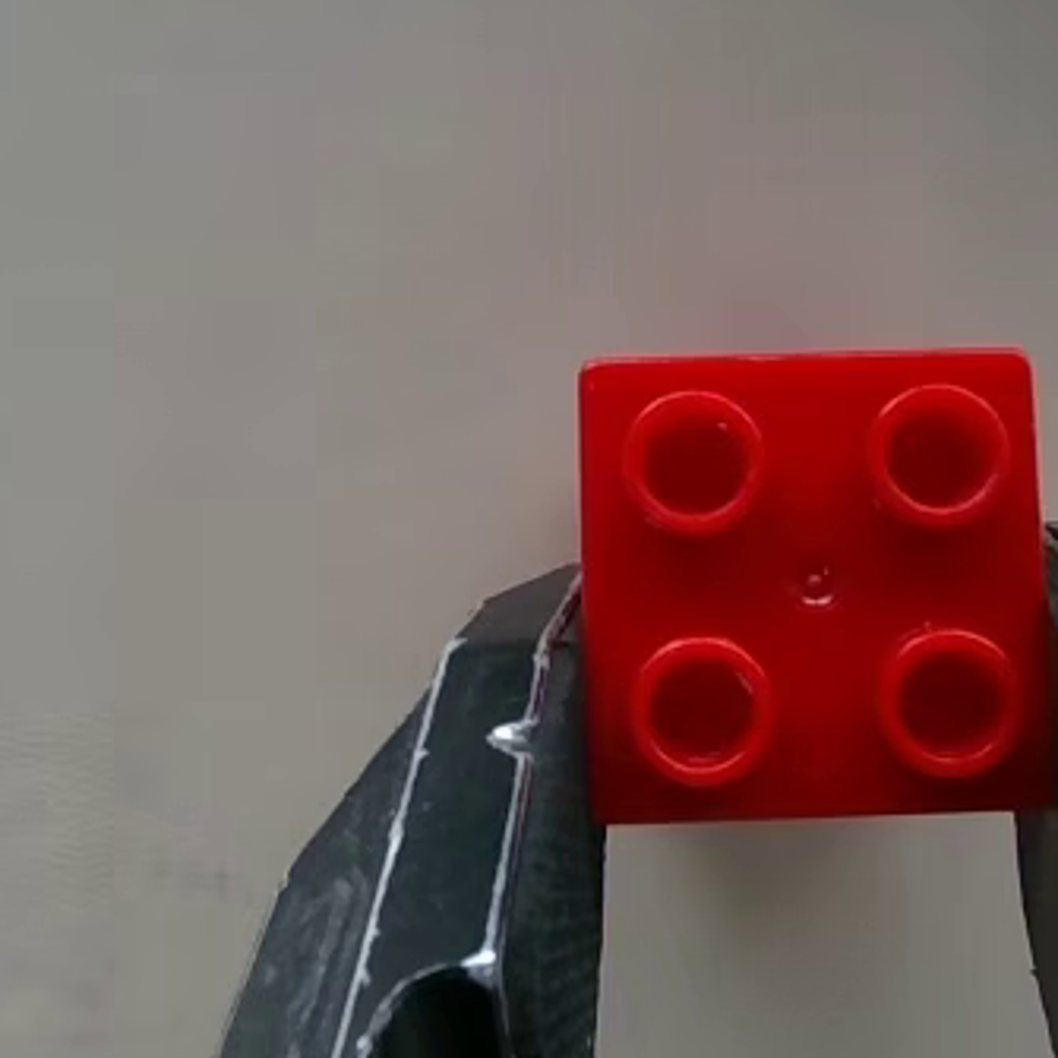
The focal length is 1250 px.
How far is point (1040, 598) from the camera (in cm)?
8.2
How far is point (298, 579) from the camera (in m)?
0.11
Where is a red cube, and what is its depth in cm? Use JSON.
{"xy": [816, 620], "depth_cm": 8.2}
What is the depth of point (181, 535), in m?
0.11
